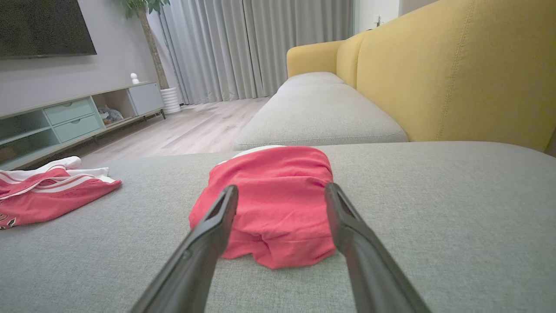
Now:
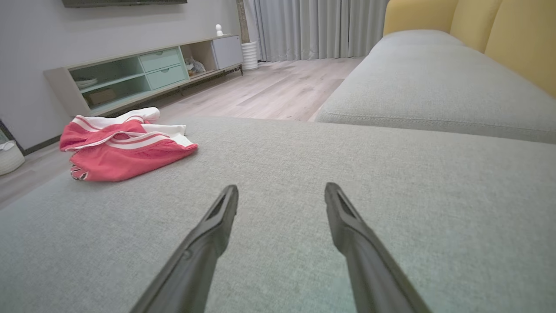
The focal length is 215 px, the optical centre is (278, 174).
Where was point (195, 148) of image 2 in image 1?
[119, 183]
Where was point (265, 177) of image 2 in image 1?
[180, 192]
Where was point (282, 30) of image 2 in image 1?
[201, 76]
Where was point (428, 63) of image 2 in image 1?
[312, 99]
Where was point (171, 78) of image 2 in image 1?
[84, 128]
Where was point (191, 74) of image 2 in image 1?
[106, 122]
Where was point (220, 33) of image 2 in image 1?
[135, 81]
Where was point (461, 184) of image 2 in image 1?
hidden
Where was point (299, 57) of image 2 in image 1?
[220, 99]
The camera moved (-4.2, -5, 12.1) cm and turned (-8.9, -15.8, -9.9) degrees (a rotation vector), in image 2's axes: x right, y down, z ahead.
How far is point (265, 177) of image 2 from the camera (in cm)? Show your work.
Match in image 1: (180, 192)
Lens distortion: small
With the camera's turn undone = (180, 192) rotated by (8.9, 15.8, 9.9) degrees = (246, 147)
Parallax in y = 147 - 177 = -30 px
Pixels from centre = 147 - 174 = -27 px
Depth = (focal length * move down - pixels from centre * move ahead) / parallax = (215 * (-5) - (-27) * 12.1) / (-30) = (-1075 - (-326.7)) / (-30) = -748.3 / (-30) = 24.9 cm
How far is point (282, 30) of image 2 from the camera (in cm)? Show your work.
Match in image 1: (201, 76)
Lens distortion: small
With the camera's turn undone = (201, 76) rotated by (8.9, 15.8, 9.9) degrees = (280, 31)
Parallax in x = 280 - 282 = -2 px, too small to triangulate
Estimated depth: about 343.0 cm
